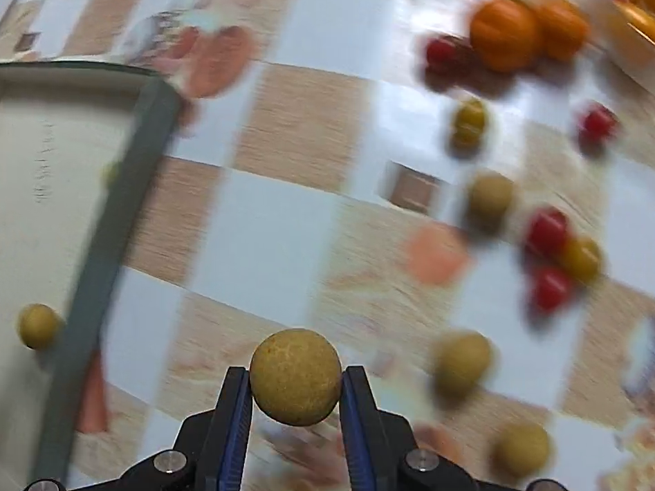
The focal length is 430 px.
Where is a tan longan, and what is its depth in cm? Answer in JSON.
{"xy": [294, 386], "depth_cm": 10.7}
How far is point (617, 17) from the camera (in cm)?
13.3
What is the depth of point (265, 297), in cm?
20.4
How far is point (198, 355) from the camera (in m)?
0.209
